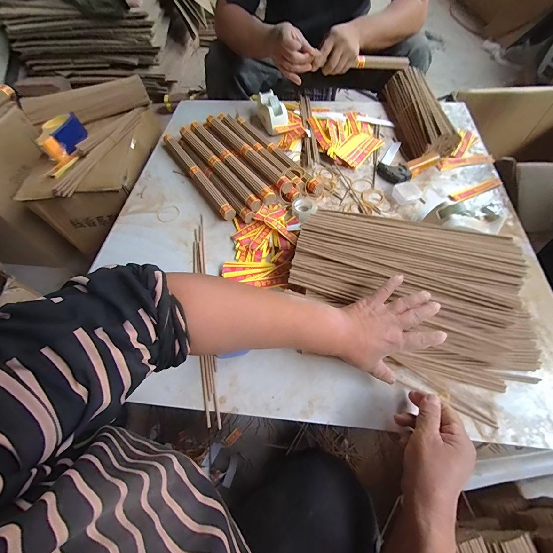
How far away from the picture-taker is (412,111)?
0.648 m

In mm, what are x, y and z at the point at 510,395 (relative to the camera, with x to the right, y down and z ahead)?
(312, 159, 363)

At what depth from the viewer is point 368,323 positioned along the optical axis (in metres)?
0.322

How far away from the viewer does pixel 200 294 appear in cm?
24.8

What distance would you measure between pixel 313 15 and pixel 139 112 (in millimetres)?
592

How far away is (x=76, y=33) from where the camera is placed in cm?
126.3

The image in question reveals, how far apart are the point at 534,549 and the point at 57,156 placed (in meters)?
1.232

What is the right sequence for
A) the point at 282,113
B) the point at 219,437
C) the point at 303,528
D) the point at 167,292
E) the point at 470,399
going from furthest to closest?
1. the point at 219,437
2. the point at 282,113
3. the point at 470,399
4. the point at 303,528
5. the point at 167,292

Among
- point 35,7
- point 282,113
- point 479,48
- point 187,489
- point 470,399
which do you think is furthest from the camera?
point 479,48

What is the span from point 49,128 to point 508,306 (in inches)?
41.69

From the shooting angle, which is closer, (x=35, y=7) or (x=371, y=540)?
(x=371, y=540)

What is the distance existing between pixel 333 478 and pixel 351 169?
561 millimetres

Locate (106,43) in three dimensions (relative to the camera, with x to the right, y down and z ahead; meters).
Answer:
(-0.807, -1.107, 1.295)

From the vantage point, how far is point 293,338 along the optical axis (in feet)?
0.920

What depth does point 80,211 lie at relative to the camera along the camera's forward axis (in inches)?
27.97

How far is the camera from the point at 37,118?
0.743 metres

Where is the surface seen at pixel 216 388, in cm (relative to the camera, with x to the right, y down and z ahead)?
(-8.5, 15.8, 38.5)

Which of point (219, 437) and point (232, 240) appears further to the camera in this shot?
point (219, 437)

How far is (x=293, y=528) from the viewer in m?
0.295

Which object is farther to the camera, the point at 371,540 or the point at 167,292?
the point at 371,540

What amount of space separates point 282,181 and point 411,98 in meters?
0.417

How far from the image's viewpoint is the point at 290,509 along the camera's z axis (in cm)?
30.8

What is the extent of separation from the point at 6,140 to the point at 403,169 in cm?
107.7
